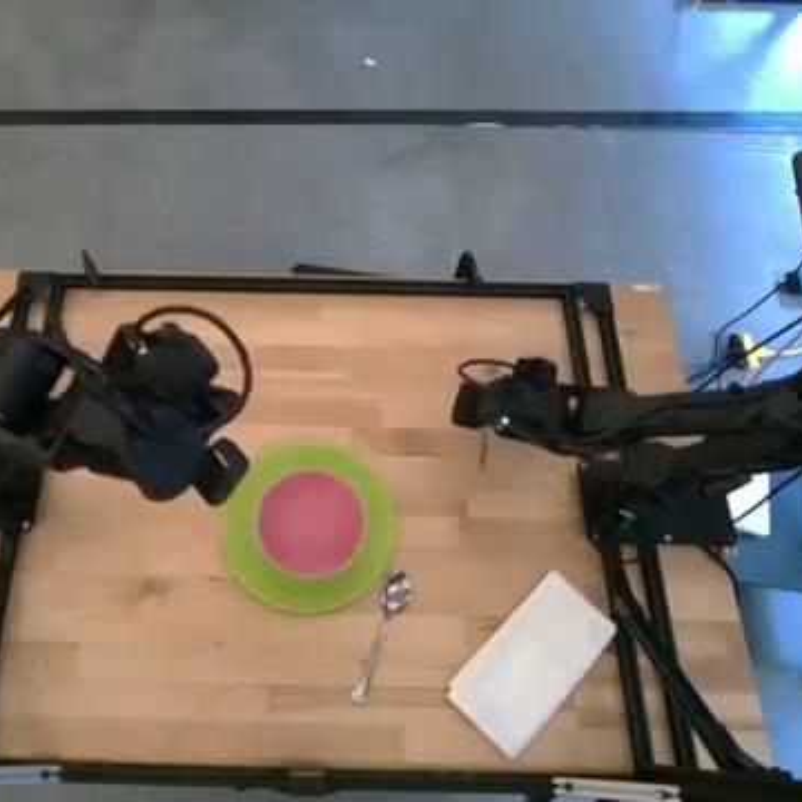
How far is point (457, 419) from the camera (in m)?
0.992
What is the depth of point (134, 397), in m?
0.575
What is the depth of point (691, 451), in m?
0.870
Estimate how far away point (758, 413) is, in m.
0.714
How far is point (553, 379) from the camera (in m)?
0.982
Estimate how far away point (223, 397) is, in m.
0.677
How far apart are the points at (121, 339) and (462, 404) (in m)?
0.525
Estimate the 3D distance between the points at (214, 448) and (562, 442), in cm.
47.3
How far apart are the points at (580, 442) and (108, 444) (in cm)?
59.2
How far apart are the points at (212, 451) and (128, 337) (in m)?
0.136
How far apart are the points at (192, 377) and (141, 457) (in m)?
0.101
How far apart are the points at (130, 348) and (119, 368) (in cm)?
2.6
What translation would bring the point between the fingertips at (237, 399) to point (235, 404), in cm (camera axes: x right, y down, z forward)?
0.0, 0.4, -2.1
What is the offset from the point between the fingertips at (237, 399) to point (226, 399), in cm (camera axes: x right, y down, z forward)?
-0.8, 0.0, -2.7
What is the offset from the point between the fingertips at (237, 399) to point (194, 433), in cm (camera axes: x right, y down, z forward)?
-3.1, 2.9, -7.3
